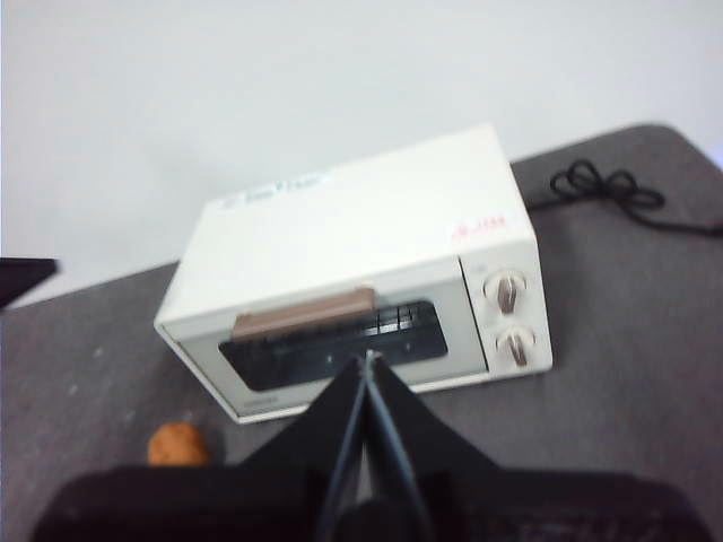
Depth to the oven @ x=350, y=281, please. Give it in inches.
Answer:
17.5
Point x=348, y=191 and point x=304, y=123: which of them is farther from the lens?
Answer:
point x=304, y=123
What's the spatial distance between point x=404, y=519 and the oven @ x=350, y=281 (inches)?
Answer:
14.3
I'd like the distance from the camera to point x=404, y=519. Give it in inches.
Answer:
3.3
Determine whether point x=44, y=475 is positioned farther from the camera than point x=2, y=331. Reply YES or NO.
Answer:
NO
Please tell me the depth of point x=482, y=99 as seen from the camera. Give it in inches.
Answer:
31.3
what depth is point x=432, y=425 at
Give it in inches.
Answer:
3.7
